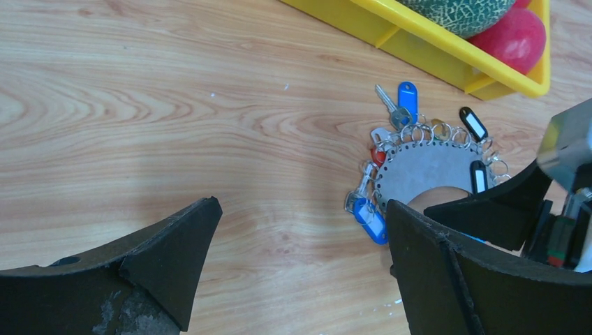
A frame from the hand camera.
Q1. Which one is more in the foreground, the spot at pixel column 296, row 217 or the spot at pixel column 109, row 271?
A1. That would be the spot at pixel column 109, row 271.

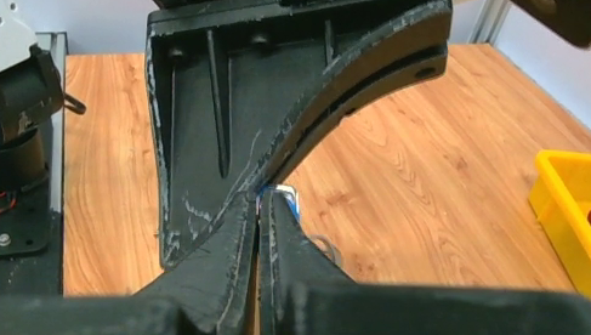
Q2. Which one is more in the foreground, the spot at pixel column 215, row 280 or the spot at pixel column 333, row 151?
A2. That would be the spot at pixel column 215, row 280.

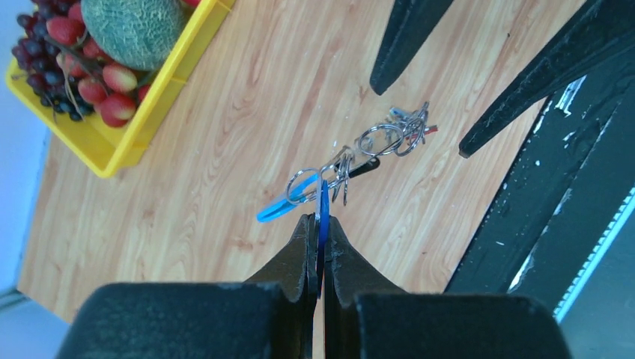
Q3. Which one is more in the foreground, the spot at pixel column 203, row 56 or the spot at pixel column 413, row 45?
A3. That would be the spot at pixel column 413, row 45.

